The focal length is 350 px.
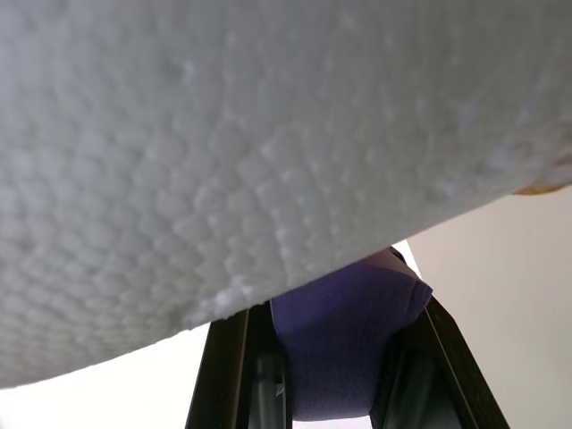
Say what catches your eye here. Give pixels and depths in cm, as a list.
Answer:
- purple foam handle (344,334): 6.7 cm

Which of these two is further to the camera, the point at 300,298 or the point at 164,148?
the point at 300,298

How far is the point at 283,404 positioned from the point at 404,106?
0.185 ft

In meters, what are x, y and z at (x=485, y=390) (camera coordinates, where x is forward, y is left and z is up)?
(0.060, -0.035, -0.030)

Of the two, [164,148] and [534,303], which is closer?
[164,148]

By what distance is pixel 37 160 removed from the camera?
0.040 meters

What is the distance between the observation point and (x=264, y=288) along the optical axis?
61 mm

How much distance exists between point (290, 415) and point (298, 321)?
0.067 feet

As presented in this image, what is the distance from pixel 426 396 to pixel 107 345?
5.8 centimetres

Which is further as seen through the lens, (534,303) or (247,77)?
(534,303)

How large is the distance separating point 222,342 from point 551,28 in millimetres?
65

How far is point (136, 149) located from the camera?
1.65 inches

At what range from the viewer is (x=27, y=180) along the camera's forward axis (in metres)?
0.041

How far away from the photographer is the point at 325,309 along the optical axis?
0.065 metres

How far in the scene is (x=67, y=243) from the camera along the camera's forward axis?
4.7 cm

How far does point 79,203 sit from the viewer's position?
1.74 inches

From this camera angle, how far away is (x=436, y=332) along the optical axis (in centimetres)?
6.8

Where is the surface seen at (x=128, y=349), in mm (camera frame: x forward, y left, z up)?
(63, 28, -24)
